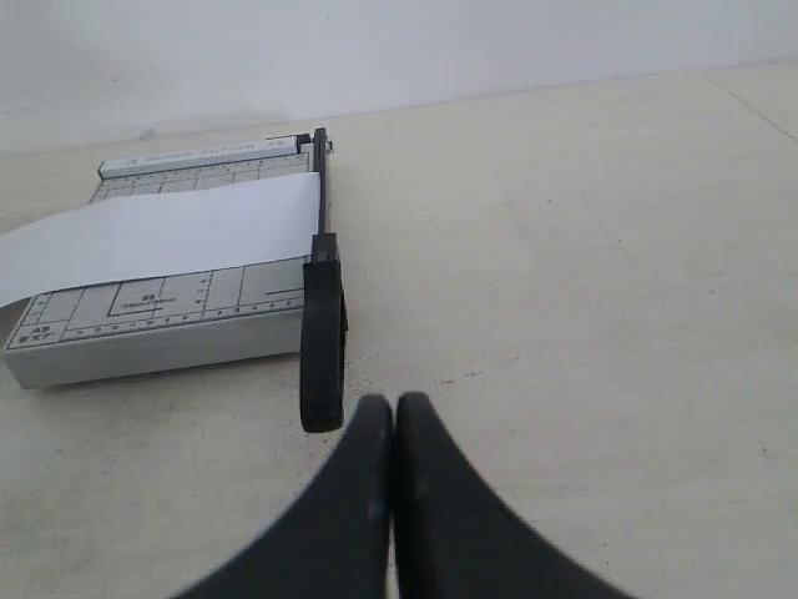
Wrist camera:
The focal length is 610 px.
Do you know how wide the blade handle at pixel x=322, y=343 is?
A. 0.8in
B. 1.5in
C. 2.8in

A

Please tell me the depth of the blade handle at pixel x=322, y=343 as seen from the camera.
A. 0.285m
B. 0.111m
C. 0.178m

A

